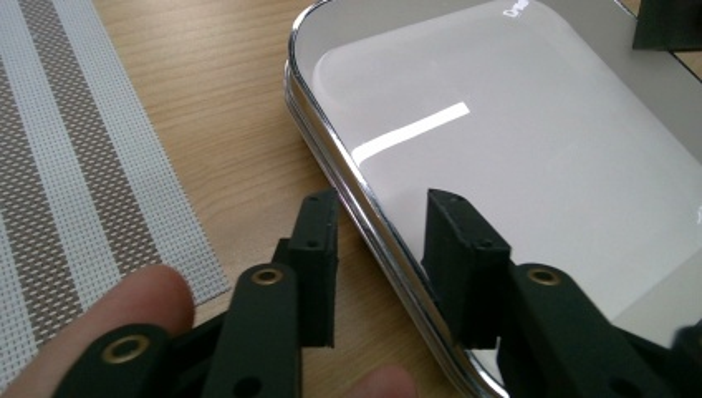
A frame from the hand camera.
Between the point at 125,133 and the point at 111,274, the one more in the foreground is the point at 111,274.
The point at 158,78 and the point at 479,254 differ in depth, and the closer of them is the point at 479,254.
Comparing the point at 677,123 with the point at 482,208, the object at greater depth is the point at 677,123.
